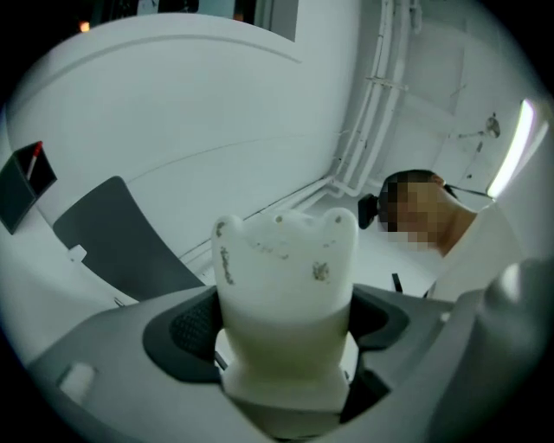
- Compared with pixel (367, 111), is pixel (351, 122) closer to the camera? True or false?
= false
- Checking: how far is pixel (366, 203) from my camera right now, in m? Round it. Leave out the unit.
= 0.31
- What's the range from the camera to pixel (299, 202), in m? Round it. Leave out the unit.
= 1.41
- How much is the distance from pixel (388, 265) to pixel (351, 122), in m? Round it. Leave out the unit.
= 1.62
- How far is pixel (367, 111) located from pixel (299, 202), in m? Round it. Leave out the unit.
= 1.22
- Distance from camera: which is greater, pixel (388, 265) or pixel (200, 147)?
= pixel (388, 265)
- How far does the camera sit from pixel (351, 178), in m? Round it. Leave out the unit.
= 1.46
